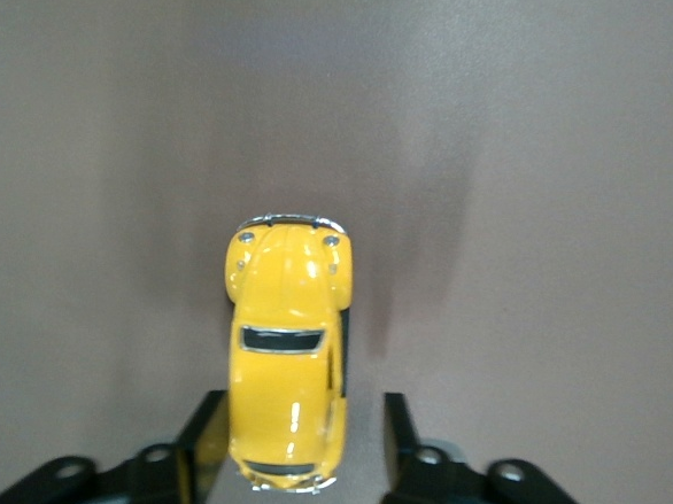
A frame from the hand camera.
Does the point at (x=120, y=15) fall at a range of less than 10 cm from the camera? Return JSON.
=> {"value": false}
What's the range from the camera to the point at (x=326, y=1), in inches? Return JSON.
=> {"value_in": 6.4}
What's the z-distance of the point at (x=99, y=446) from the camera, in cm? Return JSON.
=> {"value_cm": 18.8}
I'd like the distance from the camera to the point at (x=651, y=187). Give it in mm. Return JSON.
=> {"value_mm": 168}
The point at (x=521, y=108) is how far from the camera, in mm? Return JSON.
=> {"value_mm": 166}
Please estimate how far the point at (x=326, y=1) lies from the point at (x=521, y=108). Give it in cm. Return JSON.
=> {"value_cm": 8.3}
